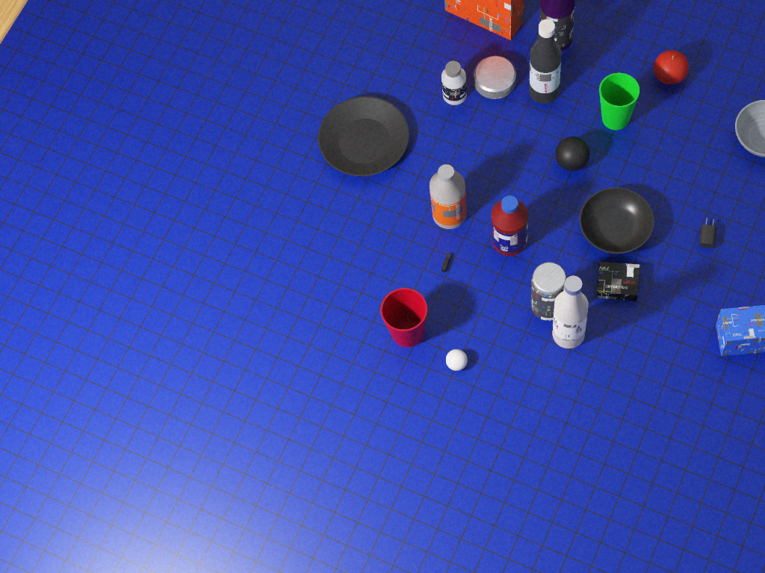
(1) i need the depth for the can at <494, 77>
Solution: 2.93 m
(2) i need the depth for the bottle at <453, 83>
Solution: 2.88 m
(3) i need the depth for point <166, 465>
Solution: 2.69 m
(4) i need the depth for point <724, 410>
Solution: 2.65 m
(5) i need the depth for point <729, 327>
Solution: 2.63 m
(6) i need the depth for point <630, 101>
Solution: 2.87 m
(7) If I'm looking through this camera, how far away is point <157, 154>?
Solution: 2.96 m
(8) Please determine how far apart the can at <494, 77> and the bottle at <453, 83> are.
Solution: 0.10 m
